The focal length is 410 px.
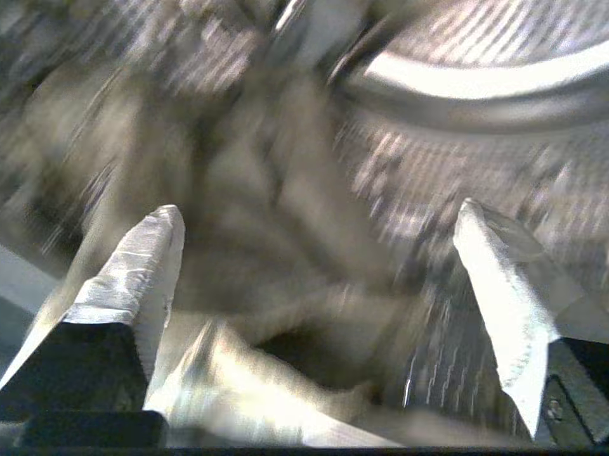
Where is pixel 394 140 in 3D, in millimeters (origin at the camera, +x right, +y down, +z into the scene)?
(104, -102, 482)

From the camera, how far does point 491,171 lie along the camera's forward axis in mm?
440

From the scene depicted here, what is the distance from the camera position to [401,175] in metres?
0.455

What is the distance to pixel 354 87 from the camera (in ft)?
1.635

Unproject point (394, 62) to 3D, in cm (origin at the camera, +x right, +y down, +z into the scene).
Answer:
(10.5, -19.4, 48.3)

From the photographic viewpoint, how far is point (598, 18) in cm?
41.3

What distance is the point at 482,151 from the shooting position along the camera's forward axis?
1.499 ft

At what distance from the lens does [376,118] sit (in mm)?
494

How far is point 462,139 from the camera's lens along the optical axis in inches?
18.38

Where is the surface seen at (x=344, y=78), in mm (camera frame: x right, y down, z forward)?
(48, -181, 496)

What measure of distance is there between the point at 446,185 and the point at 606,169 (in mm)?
140

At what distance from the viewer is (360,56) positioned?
487 millimetres

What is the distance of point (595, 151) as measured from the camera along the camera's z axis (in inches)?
16.07
